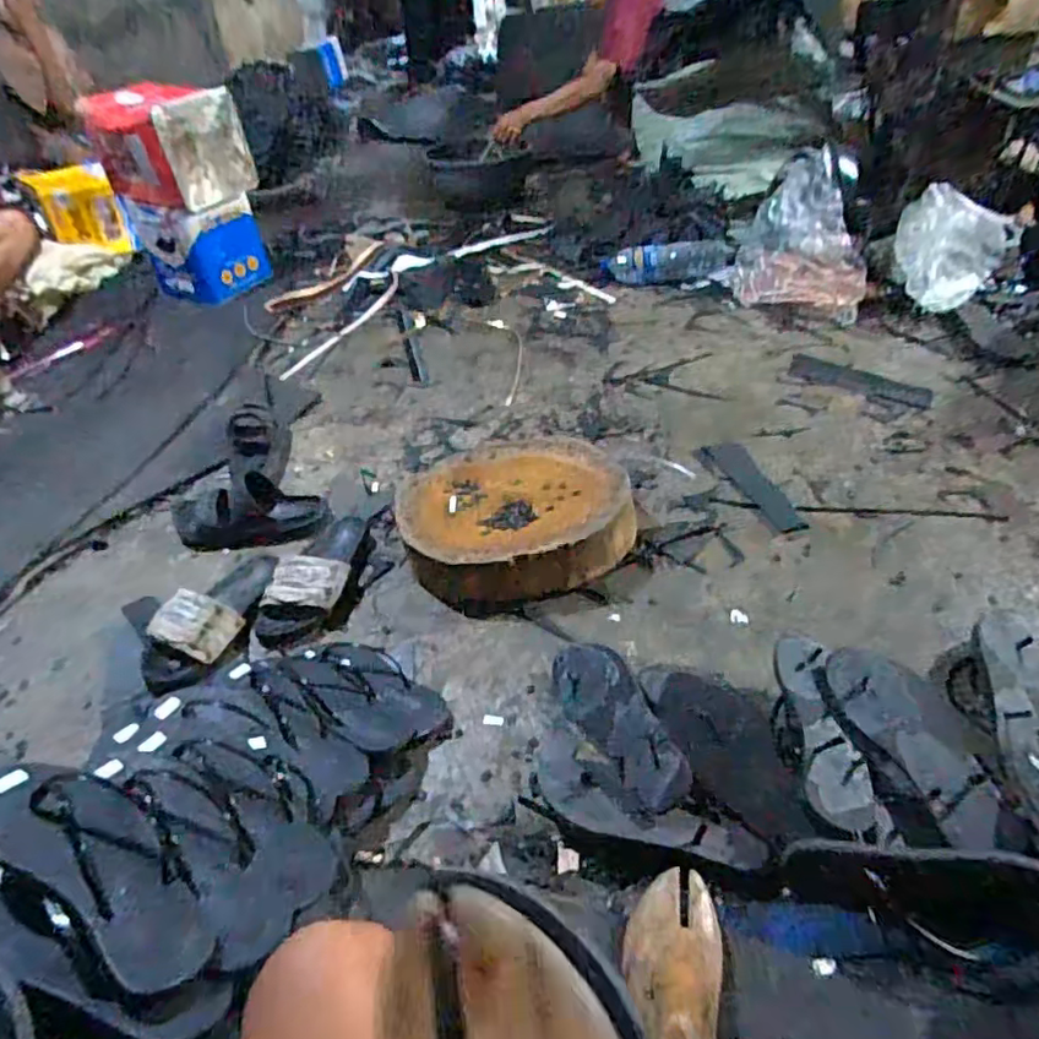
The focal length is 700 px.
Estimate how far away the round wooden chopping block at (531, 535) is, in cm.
112.1
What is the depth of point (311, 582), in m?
1.053
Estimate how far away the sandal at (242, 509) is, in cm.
120.7
